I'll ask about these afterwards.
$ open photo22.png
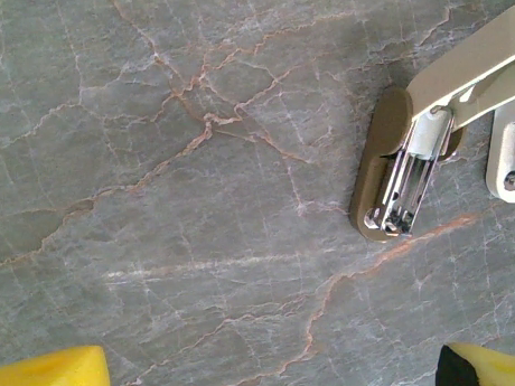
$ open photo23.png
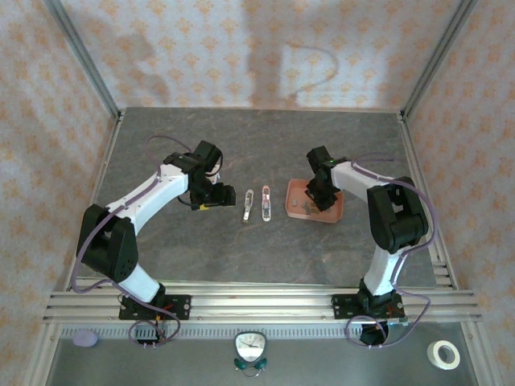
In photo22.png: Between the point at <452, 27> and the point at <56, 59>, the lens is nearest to the point at <56, 59>.
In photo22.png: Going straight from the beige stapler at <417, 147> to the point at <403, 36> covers 46 millimetres.
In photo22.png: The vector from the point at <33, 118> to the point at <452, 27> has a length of 165 millimetres.
